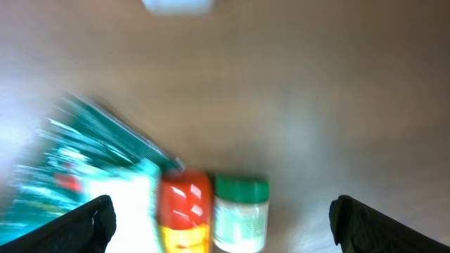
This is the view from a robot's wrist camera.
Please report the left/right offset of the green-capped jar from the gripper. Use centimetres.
Right by 1.8 cm
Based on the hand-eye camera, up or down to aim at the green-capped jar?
Down
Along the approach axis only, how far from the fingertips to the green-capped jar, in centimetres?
11.6 cm
